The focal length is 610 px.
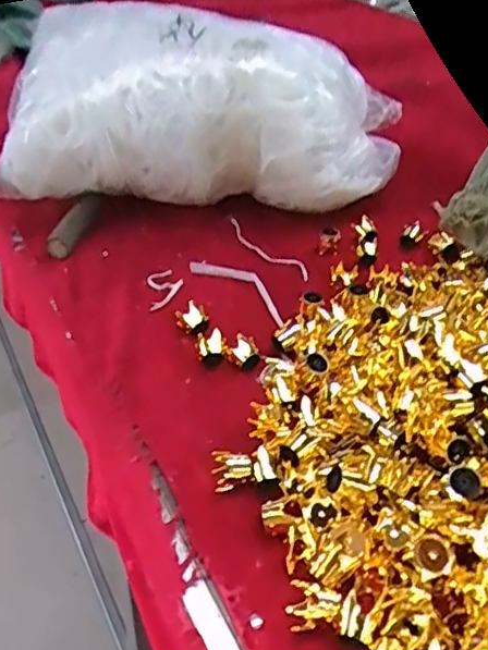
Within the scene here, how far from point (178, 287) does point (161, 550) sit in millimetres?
302

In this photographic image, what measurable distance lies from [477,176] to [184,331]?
321 mm

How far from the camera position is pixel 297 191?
0.765 meters

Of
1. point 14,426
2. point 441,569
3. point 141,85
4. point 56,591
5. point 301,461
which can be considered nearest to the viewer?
point 441,569

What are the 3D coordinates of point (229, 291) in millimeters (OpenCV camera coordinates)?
(-16, -36, 656)

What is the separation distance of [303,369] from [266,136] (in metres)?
0.329

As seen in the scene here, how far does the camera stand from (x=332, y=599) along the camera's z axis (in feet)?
1.219

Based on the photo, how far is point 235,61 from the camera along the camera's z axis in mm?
704

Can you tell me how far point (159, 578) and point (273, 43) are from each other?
58.9 centimetres

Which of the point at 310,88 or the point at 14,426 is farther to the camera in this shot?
the point at 14,426

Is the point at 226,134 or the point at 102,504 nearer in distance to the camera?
the point at 102,504

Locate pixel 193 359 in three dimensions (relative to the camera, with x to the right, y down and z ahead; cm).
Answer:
(-4.6, 3.2, 55.5)

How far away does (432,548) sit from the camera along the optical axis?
383 millimetres

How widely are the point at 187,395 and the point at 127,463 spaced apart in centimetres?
7.6

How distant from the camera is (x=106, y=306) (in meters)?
0.587

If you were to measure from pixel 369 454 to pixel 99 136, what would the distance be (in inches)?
17.96

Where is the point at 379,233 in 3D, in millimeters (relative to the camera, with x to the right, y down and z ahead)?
(163, -110, 741)

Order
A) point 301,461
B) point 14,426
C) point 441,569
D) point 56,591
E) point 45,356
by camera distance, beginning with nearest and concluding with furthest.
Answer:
point 441,569 < point 301,461 < point 45,356 < point 56,591 < point 14,426

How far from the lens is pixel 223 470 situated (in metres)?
0.449

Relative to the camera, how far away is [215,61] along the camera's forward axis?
701mm

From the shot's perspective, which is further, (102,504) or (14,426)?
(14,426)

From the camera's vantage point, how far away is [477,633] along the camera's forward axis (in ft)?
1.149

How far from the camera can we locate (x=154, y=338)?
566 mm
